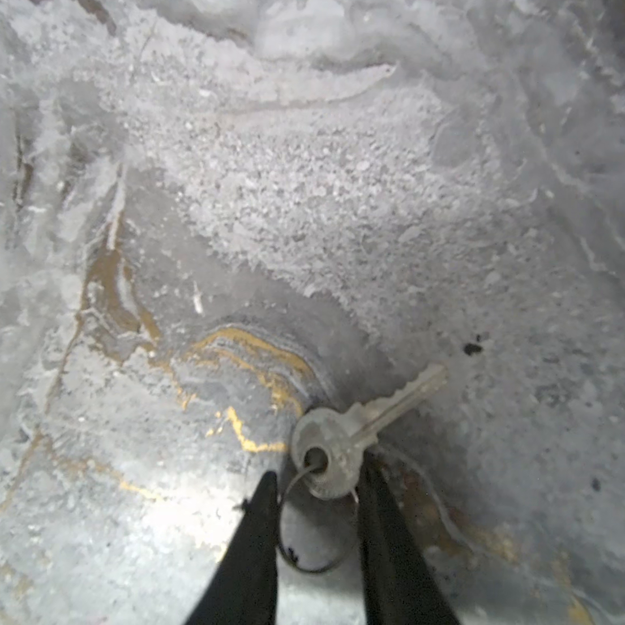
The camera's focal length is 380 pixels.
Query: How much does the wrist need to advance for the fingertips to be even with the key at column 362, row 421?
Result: 0.010 metres
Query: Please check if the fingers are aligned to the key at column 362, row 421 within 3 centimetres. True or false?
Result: true
